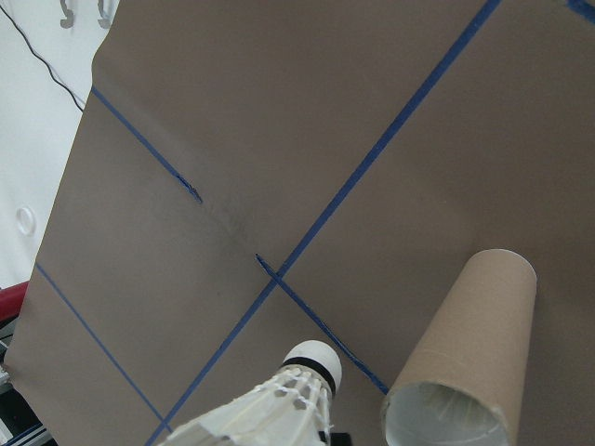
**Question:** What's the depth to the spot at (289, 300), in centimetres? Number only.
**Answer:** 54.9

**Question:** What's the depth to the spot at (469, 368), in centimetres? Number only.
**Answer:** 22.8

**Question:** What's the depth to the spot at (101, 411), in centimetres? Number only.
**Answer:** 86.4

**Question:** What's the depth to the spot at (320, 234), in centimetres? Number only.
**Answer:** 50.1

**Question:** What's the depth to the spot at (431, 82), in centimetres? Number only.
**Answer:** 39.9

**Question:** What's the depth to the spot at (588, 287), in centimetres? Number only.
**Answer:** 37.4

